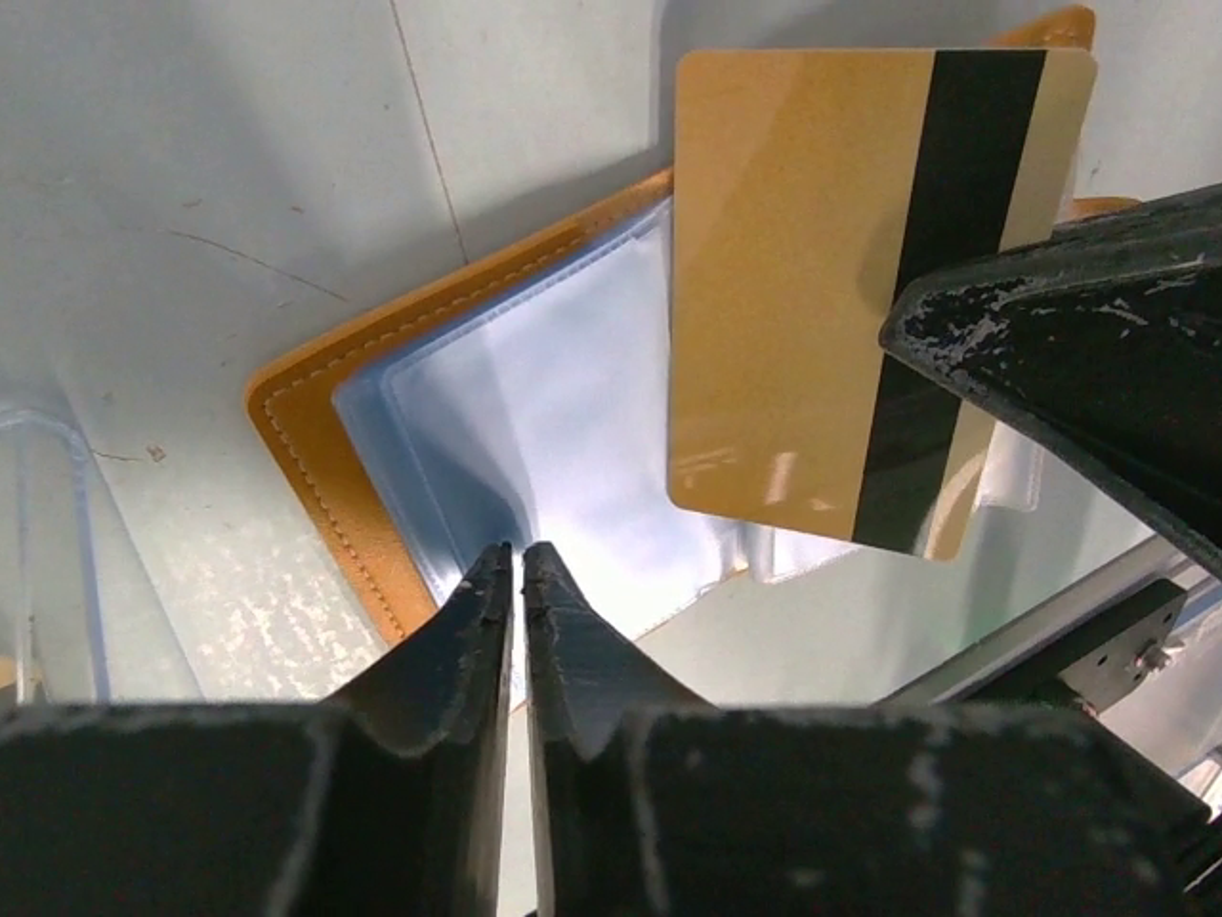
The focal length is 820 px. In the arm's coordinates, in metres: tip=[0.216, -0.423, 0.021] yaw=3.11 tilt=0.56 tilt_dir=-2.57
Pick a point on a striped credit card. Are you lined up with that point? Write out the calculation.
Striped credit card: pixel (871, 163)
Spot straight below the gripper: (485, 530)
Offset right in the picture ≈ 0.051 m
Offset up in the picture ≈ 0.069 m
Picture right, in the arm's axes = (cos(yaw), sin(yaw)) = (cos(3.11), sin(3.11)) = (-1.000, 0.032)
Picture up, in the arm's axes = (-sin(yaw), cos(yaw)) = (-0.032, -1.000)
Move = offset right × picture right + offset up × picture up = 0.051 × (-1.000, 0.032) + 0.069 × (-0.032, -1.000) = (-0.053, -0.067) m
New position = tip + move = (0.216, -0.423) + (-0.053, -0.067) = (0.163, -0.490) m
Length of the move = √((-0.053)² + (-0.067)²) = 0.085 m
Lined up (within 0.02 m)? 0.085 ≥ 0.02, so no
